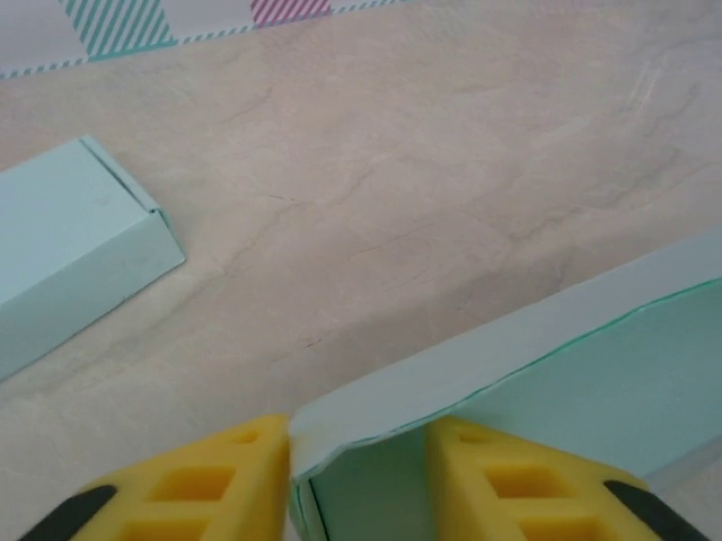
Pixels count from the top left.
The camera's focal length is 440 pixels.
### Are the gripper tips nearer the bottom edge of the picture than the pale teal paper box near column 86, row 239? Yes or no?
Yes.

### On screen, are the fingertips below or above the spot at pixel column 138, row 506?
Above.

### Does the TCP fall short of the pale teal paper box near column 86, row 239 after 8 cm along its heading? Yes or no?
Yes.

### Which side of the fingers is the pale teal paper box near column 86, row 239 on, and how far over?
Left: 5.5 in.

